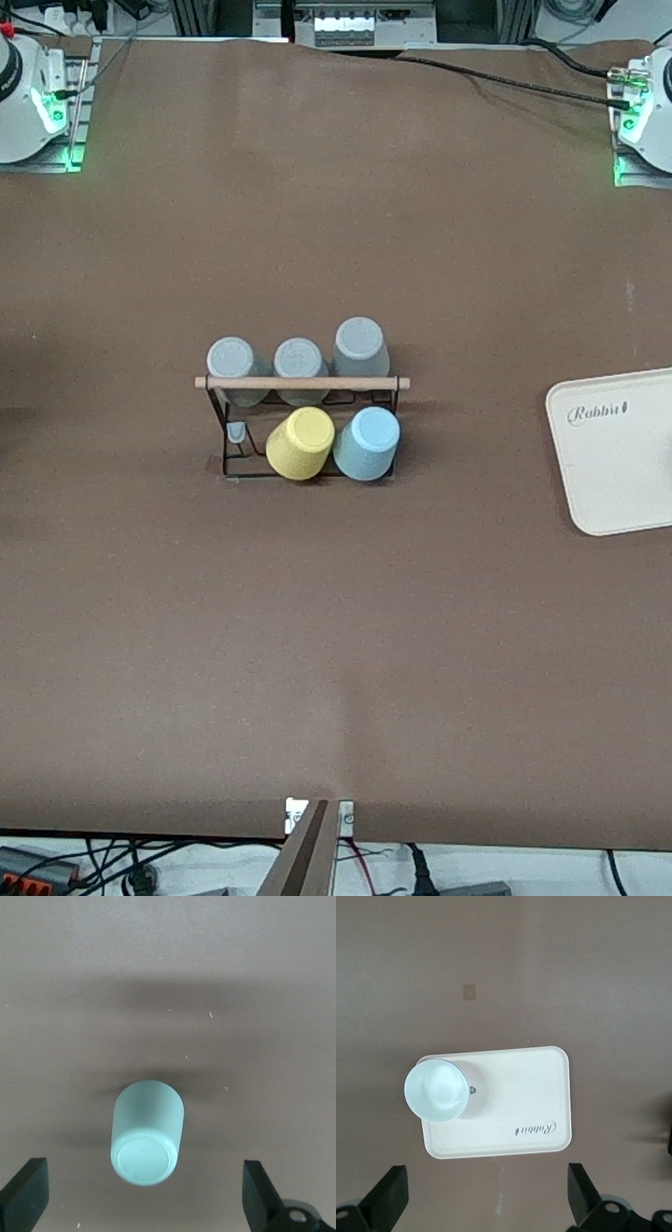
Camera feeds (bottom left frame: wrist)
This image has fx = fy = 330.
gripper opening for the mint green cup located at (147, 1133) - 2.5 inches.
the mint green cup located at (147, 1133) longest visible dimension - 4.0 inches.
